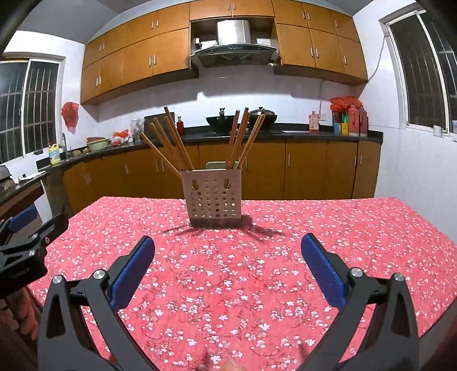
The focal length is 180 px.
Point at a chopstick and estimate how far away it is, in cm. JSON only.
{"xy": [178, 174], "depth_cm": 38.3}
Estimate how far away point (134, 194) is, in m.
1.66
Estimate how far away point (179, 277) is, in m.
0.26
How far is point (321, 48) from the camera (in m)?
1.23
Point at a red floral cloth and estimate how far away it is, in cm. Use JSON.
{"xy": [216, 295], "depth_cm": 22.6}
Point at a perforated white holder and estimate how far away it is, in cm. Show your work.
Pixel: (213, 205)
Endpoints: (185, 198), (241, 198)
Size in the image = 241 - 185 = 56 px
Actual size ≈ 12.6 cm
Depth = focal length * actual size / size in the image = 180 * 12.6 / 56 = 40.5 cm
